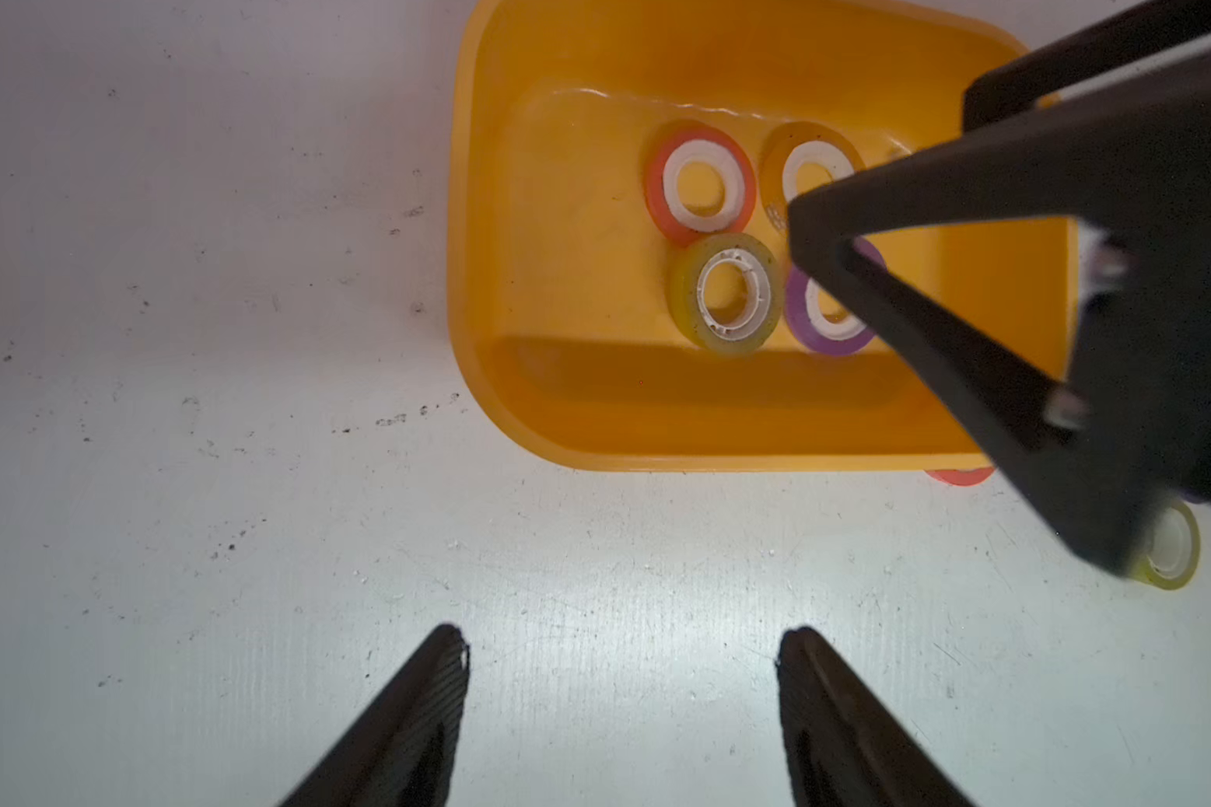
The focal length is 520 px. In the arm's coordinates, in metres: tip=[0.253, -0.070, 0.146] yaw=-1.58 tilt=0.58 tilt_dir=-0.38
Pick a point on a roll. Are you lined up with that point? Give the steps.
Roll: pixel (734, 250)
Going straight down, the gripper lands at: (548, 507)
Error right in the image ≈ 0.079 m
Error up in the image ≈ 0.104 m
Image right, in the arm's axes = (cos(yaw), sin(yaw)) = (cos(-1.58), sin(-1.58)) = (-0.009, -1.000)
Image up, in the arm's axes = (-sin(yaw), cos(yaw)) = (1.000, -0.009)
Move = error right × image right + error up × image up = 0.079 × (-0.009, -1.000) + 0.104 × (1.000, -0.009) = (0.103, -0.080) m
Target = tip + move = (0.253, -0.070) + (0.103, -0.080) = (0.356, -0.150) m
Distance to move = √(0.103² + (-0.080)²) = 0.130 m
Lined up (within 0.02 m)? 0.130 ≥ 0.02, so no
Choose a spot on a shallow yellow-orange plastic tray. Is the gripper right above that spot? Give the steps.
Shallow yellow-orange plastic tray: pixel (614, 40)
Going straight down, the gripper lands at: (548, 507)
Error right in the image ≈ 0.024 m
Error up in the image ≈ 0.180 m
Image right, in the arm's axes = (cos(yaw), sin(yaw)) = (cos(-1.58), sin(-1.58)) = (-0.009, -1.000)
Image up, in the arm's axes = (-sin(yaw), cos(yaw)) = (1.000, -0.009)
Move = error right × image right + error up × image up = 0.024 × (-0.009, -1.000) + 0.180 × (1.000, -0.009) = (0.180, -0.026) m
Target = tip + move = (0.253, -0.070) + (0.180, -0.026) = (0.433, -0.096) m
Distance to move = √(0.180² + (-0.026)²) = 0.182 m
Lined up (within 0.02 m)? 0.182 ≥ 0.02, so no
